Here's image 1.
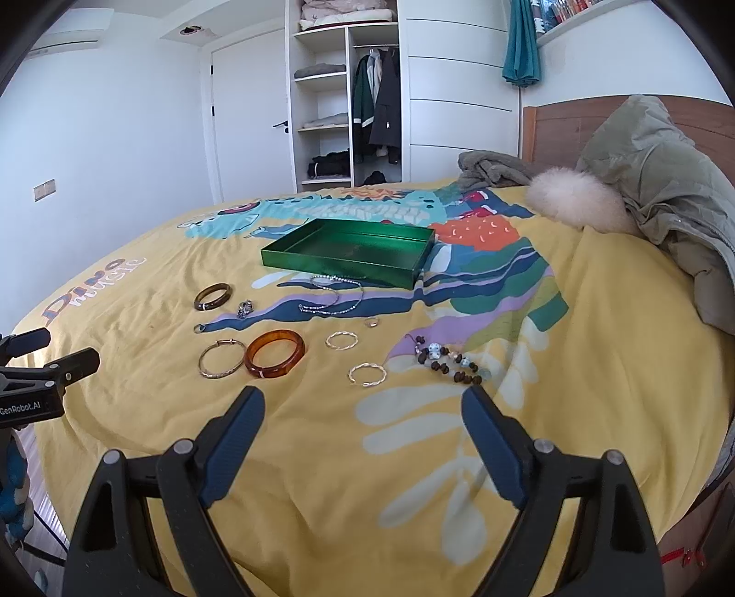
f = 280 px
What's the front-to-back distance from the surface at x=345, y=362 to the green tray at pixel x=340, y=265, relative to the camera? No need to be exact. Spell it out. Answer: One hundred fifty-seven millimetres
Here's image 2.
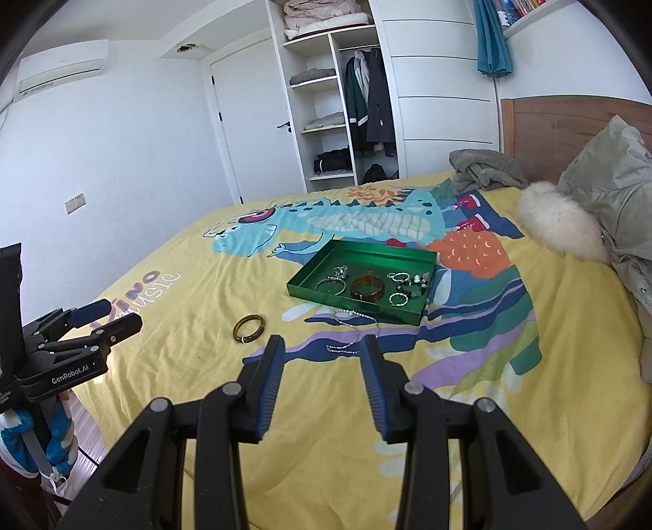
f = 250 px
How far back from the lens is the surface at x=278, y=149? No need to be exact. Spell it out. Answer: Two thousand two hundred forty-five millimetres
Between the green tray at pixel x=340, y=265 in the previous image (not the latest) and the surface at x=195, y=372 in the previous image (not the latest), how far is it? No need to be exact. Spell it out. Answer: Two hundred eighty-two millimetres
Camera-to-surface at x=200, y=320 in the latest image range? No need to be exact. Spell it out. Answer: Five hundred fifty-six millimetres
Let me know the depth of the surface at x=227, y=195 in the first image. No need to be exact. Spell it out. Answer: Two thousand four hundred nine millimetres
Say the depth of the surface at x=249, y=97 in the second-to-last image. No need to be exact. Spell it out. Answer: One thousand eight hundred thirty-three millimetres
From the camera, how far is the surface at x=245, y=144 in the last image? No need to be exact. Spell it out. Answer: Two thousand three hundred nine millimetres
